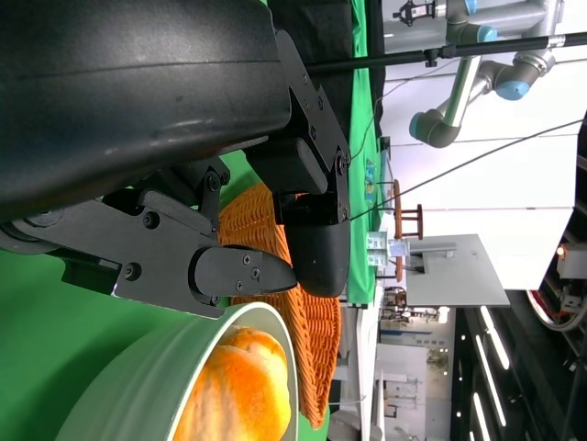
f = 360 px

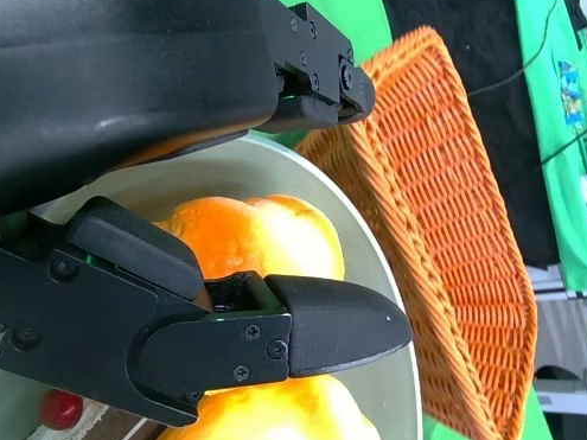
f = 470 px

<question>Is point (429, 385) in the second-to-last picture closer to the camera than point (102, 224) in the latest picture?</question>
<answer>No.</answer>
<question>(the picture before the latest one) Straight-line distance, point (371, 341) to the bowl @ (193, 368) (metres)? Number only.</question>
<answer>1.51</answer>
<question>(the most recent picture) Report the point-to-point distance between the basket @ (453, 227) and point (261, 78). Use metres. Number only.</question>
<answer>0.39</answer>
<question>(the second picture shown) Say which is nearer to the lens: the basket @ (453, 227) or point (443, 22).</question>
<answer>basket @ (453, 227)</answer>
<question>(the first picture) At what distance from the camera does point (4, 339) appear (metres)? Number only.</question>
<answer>0.17</answer>
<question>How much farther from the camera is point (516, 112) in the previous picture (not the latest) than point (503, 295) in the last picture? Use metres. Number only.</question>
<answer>1.38</answer>
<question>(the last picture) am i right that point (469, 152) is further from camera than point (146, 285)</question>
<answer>Yes.</answer>
